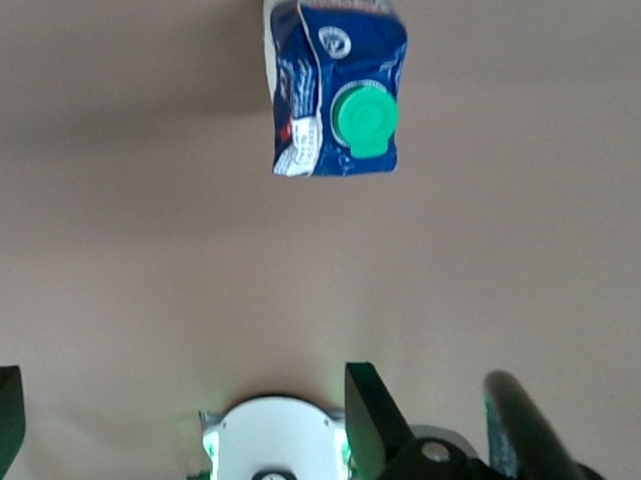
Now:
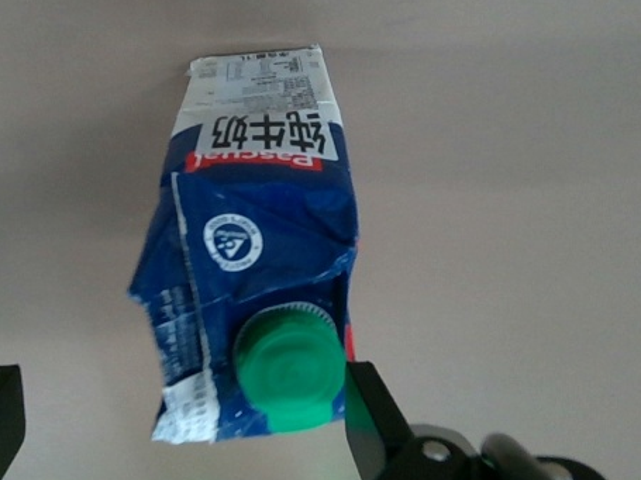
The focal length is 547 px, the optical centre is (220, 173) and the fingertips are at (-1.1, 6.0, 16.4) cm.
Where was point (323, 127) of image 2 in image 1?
out of view
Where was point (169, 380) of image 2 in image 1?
[297, 116]
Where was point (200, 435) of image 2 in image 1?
[307, 162]
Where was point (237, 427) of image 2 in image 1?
[331, 156]
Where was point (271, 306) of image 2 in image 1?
[355, 80]
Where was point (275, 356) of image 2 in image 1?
[358, 106]
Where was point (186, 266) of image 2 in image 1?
[310, 47]
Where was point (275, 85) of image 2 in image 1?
out of view
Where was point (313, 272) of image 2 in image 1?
[382, 57]
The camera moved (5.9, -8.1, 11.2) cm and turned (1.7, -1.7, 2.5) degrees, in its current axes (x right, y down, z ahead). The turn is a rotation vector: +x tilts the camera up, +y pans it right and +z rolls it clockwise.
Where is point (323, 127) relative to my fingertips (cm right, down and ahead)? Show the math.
In image 1: out of view, so can't triangulate
Depth ≈ 20.9 cm
Right of the camera = (x - centre x) × depth / focal length = (323 - 220) × 20.9 / 547 = 3.9 cm
Down from the camera = (y - centre y) × depth / focal length = (127 - 173) × 20.9 / 547 = -1.8 cm
From the fingertips = (right, down, depth) - fingertips = (3.9, -1.8, 20.9) - (-1.1, 6.0, 16.4) = (5.0, -7.8, 4.5) cm
Would closing now pinch that exact spot? no
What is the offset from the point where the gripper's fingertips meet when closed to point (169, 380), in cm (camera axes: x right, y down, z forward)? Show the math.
In image 1: (297, 116)
Lens distortion: small
With the camera's turn undone = (297, 116) rotated by (-1.7, 1.7, -2.5) degrees = (311, 128)
Disparity in y = 128 - 380 = -252 px
Pixels from centre = 128 - 173 = -45 px
Depth = (focal length × move down - pixels from centre × move ahead) / disparity = (547 × (-8.1) - (-45) × 11.2) / (-252) = (-4430.7 - (-504)) / (-252) = -3926.7 / (-252) = 15.6 cm
Right of the camera = (x - centre x) × depth / focal length = (169 - 220) × 15.6 / 547 = -1.5 cm
Down from the camera = (y - centre y) × depth / focal length = (380 - 173) × 15.6 / 547 = 5.9 cm
From the fingertips = (right, down, depth) - fingertips = (-1.5, 5.9, 15.6) - (-1.1, 6.0, 16.4) = (-0.4, -0.1, -0.8) cm
Would closing now pinch that exact spot? yes
